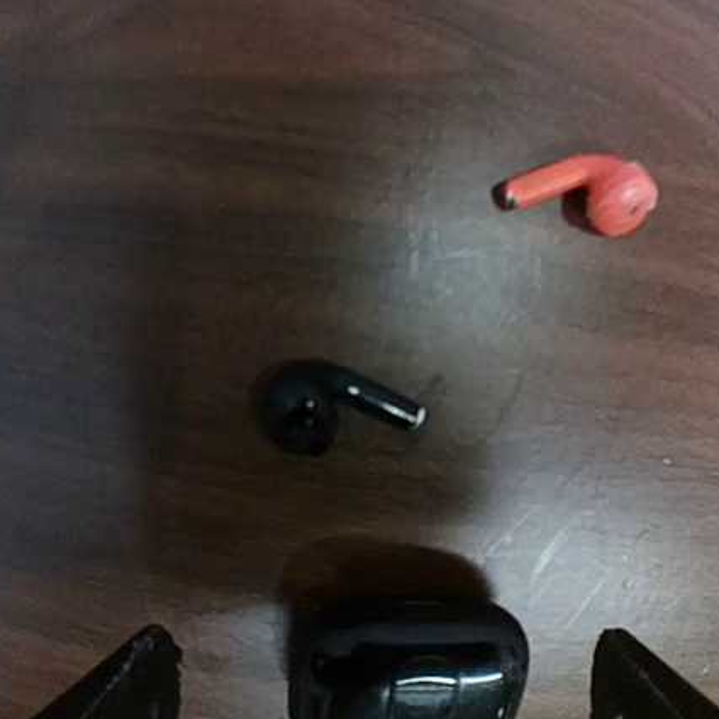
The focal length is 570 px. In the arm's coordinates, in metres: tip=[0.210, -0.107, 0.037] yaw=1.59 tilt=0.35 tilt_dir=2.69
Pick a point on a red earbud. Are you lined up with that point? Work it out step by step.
Red earbud: pixel (623, 192)
Going straight down, the gripper lands at: (373, 623)
Gap right in the image ≈ 0.052 m
Gap up in the image ≈ 0.087 m
Image right, in the arm's axes = (cos(yaw), sin(yaw)) = (cos(1.59), sin(1.59)) = (-0.019, 1.000)
Image up, in the arm's axes = (-sin(yaw), cos(yaw)) = (-1.000, -0.019)
Move = gap right * image right + gap up * image up = 0.052 * (-0.019, 1.000) + 0.087 * (-1.000, -0.019) = (-0.088, 0.050) m
New position = tip + move = (0.210, -0.107) + (-0.088, 0.050) = (0.122, -0.057) m
Length of the move = sqrt((-0.088)^2 + 0.050^2) = 0.101 m
Lined up (within 0.02 m)? 0.101 >= 0.02, so no
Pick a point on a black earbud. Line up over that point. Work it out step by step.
Black earbud: pixel (299, 412)
Going straight down, the gripper lands at: (373, 623)
Gap right in the image ≈ -0.013 m
Gap up in the image ≈ 0.043 m
Image right, in the arm's axes = (cos(yaw), sin(yaw)) = (cos(1.59), sin(1.59)) = (-0.019, 1.000)
Image up, in the arm's axes = (-sin(yaw), cos(yaw)) = (-1.000, -0.019)
Move = gap right * image right + gap up * image up = -0.013 * (-0.019, 1.000) + 0.043 * (-1.000, -0.019) = (-0.043, -0.014) m
New position = tip + move = (0.210, -0.107) + (-0.043, -0.014) = (0.167, -0.121) m
Length of the move = sqrt((-0.043)^2 + (-0.014)^2) = 0.045 m
Lined up before the move (within 0.02 m)? 0.045 >= 0.02, so no
